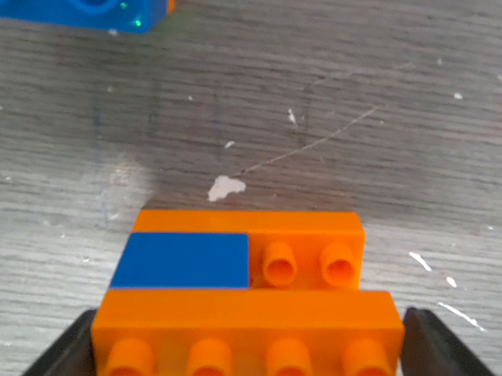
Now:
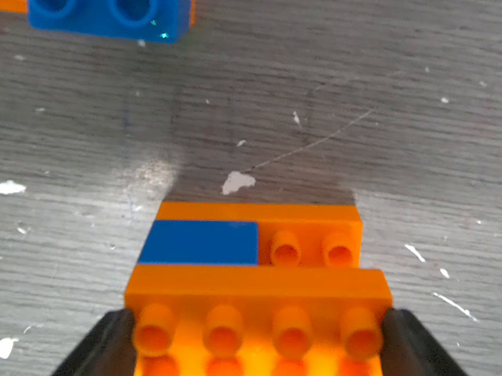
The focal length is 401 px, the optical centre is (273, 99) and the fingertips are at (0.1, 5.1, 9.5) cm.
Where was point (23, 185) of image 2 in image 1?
out of view
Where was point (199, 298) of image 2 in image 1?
[181, 331]
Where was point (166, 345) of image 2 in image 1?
out of view
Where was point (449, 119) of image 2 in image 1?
[462, 117]
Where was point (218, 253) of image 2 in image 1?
[203, 274]
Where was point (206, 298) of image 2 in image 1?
[189, 331]
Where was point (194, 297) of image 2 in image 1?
[175, 330]
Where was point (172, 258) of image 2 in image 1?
[151, 281]
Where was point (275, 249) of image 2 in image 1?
[267, 264]
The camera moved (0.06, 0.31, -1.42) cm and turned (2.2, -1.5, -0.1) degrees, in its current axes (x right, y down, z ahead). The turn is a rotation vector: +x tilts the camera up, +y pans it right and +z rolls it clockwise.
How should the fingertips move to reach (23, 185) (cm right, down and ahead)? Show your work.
Match in image 1: out of view, so can't triangulate
Depth by eye ≈ 12.6 cm
Right of the camera ≈ -7.8 cm
Down from the camera ≈ 2.5 cm
Offset = (right, down, depth) - fingertips = (-7.8, 2.5, 12.6) - (0.1, 5.1, 9.5) = (-7.9, -2.6, 3.1) cm
Between the fingers? no
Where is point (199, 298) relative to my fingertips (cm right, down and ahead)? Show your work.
Match in image 1: (181, 331)
Lens distortion: small
Without the rotation = (181, 331) rotated by (-2.2, 1.5, 0.1) degrees = (190, 350)
Shift in y = 350 - 298 = 52 px
Pixels from centre = 350 - 99 = 251 px
Depth = (focal length · move down - pixels from centre · move ahead) / shift = (401 · 0.31 - 251 · (-1.42)) / 52 = (124.31 - (-356.42)) / 52 = 480.73 / 52 = 9.2 cm
Right of the camera ≈ -1.7 cm
Down from the camera ≈ 4.3 cm
Offset = (right, down, depth) - fingertips = (-1.7, 4.3, 9.2) - (0.1, 5.1, 9.5) = (-1.8, -0.8, -0.3) cm
Between the fingers? yes
